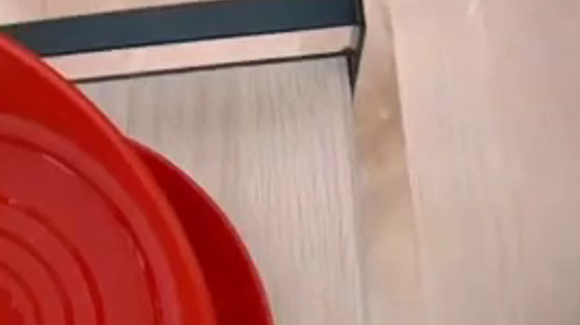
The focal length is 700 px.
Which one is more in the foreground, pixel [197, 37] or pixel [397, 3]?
Pixel [197, 37]
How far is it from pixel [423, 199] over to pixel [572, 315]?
8.6 centimeters
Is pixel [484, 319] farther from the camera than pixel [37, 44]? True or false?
True
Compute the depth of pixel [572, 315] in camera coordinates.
34.8 centimeters
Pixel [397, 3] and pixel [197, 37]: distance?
23.5 centimeters
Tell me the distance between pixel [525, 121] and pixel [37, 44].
26.7 centimeters
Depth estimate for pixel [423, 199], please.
36.9 centimeters
